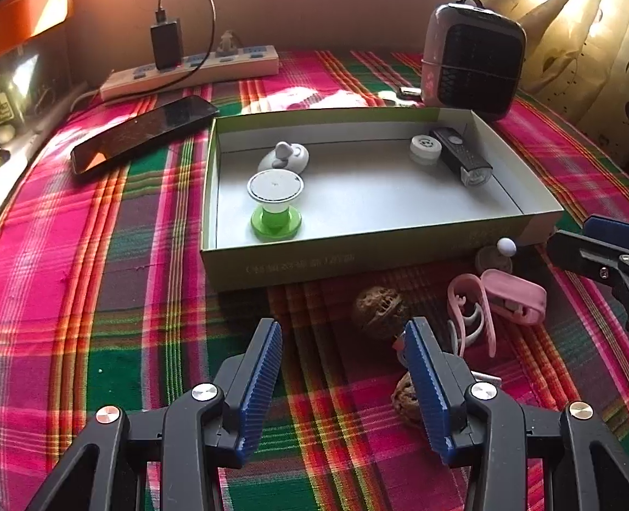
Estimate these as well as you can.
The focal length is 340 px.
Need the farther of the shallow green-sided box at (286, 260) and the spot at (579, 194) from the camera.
I'd go with the spot at (579, 194).
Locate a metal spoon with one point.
I can't tell, because I don't see any metal spoon.
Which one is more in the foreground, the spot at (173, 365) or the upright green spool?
Looks like the spot at (173, 365).
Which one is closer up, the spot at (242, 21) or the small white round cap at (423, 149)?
The small white round cap at (423, 149) is nearer the lens.
